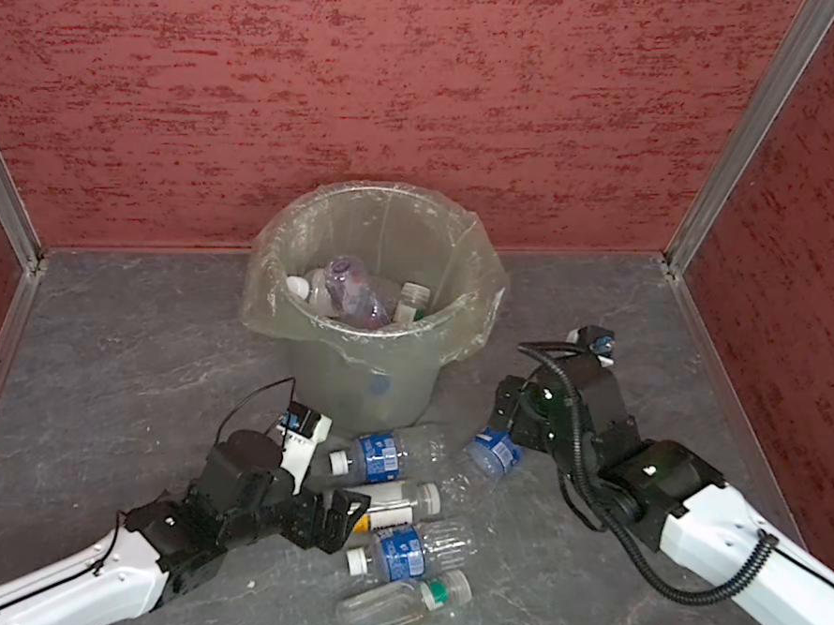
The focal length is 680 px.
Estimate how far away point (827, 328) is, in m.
0.912
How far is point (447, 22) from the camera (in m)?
0.921
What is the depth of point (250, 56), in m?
0.968
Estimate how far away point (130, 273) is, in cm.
121.7
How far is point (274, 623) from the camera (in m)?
0.838
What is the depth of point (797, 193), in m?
0.968
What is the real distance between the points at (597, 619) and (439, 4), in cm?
81.8
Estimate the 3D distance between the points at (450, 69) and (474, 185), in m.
0.227
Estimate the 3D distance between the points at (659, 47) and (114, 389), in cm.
94.8
